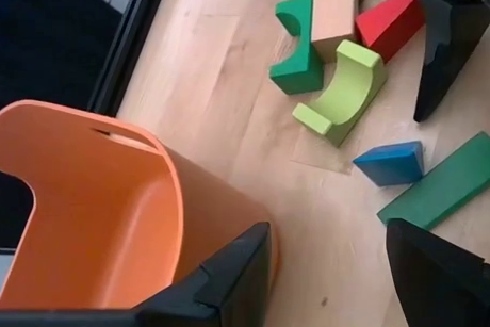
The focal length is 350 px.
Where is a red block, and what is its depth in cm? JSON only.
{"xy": [387, 22], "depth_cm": 21.2}
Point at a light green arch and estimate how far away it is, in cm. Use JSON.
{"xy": [344, 91], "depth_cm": 23.5}
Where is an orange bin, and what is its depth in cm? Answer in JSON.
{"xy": [99, 219], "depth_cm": 28.2}
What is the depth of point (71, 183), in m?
0.254
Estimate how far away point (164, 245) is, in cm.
28.1
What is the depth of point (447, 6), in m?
0.157
